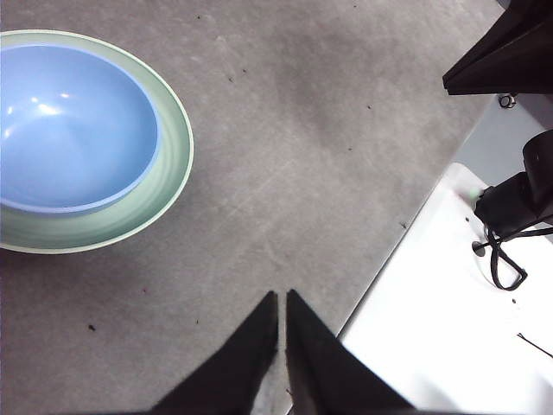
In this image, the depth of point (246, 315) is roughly 12.8 inches.
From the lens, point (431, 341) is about 15.2 inches away.
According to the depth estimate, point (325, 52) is 19.9 inches from the camera.
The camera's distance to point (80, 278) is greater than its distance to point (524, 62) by 3.2 inches.
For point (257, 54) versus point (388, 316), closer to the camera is point (388, 316).
